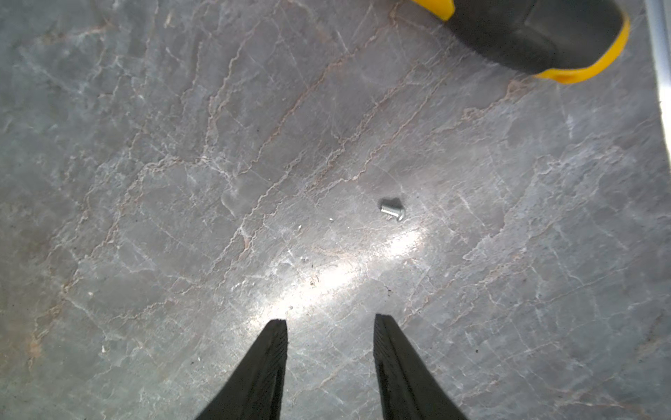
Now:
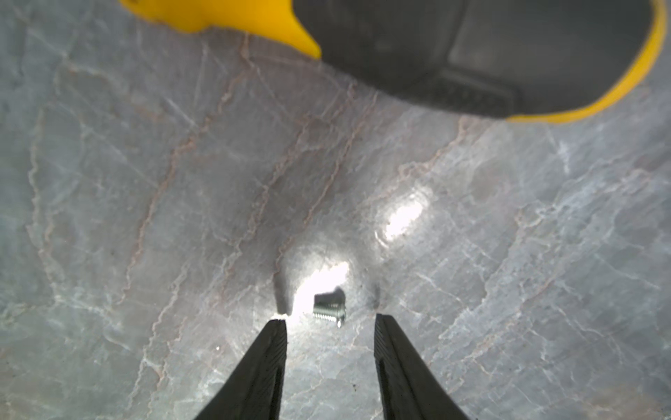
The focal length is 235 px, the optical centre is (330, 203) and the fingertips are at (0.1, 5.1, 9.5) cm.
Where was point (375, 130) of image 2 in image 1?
[455, 80]
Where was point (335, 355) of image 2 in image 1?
[384, 254]
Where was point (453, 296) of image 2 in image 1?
[480, 221]
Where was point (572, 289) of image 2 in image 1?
[565, 235]
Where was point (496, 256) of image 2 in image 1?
[515, 193]
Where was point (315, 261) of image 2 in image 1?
[391, 169]
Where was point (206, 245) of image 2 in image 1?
[323, 138]
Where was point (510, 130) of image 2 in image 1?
[538, 99]
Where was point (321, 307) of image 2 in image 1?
[387, 206]
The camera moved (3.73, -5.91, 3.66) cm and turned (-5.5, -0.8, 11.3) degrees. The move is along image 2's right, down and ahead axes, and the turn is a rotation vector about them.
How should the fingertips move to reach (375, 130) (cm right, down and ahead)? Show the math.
In image 1: (455, 80)
Lens distortion: small, but non-square pixels can throw off triangulation
Estimated depth ~ 7.5 cm
Right of the camera ~ 1.4 cm
Down from the camera ~ -2.2 cm
From the fingertips = (right, down, depth) - fingertips = (1.4, -2.2, 7.5) - (0.1, 5.1, 9.5) = (1.3, -7.3, -2.0) cm
If I closed now, would that point be between the fingertips? no
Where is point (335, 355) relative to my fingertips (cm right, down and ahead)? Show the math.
In image 1: (384, 254)
Lens distortion: small
With the camera's turn undone = (384, 254) rotated by (5.5, 0.8, -11.3) degrees = (393, 219)
Parallax in y = 219 - 355 = -136 px
Pixels from centre = 219 - 203 = 16 px
Depth = (focal length * move down - pixels from centre * move ahead) / parallax = (235 * (-5.91) - 16 * 3.66) / (-136) = (-1388.85 - 58.56) / (-136) = -1447.41 / (-136) = 10.6 cm
Right of the camera ~ 0.2 cm
Down from the camera ~ 6.3 cm
From the fingertips = (right, down, depth) - fingertips = (0.2, 6.3, 10.6) - (0.1, 5.1, 9.5) = (0.1, 1.2, 1.1) cm
If I closed now, would that point be between the fingertips? maybe
